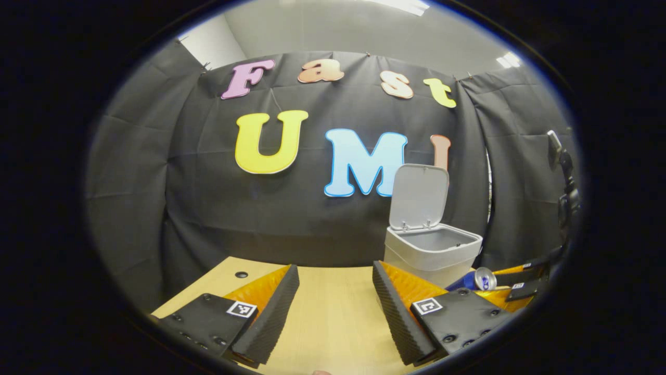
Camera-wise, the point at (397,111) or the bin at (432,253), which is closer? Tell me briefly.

I'd say the bin at (432,253).

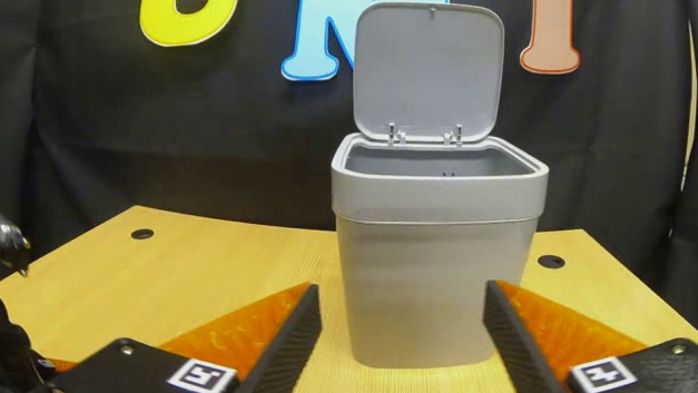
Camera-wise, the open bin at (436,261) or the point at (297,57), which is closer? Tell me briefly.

I'd say the open bin at (436,261).

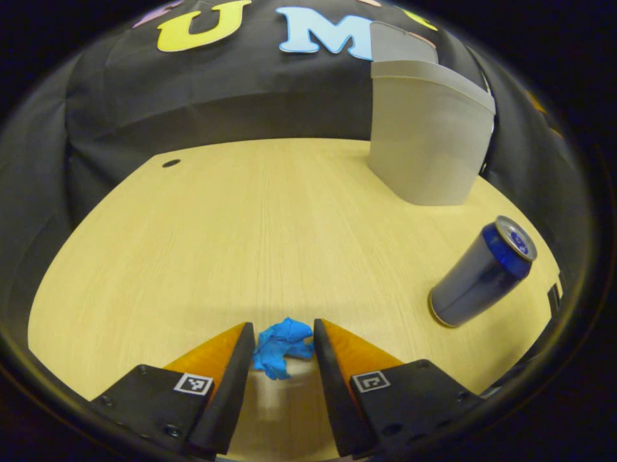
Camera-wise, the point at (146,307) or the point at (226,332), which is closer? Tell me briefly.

I'd say the point at (226,332).

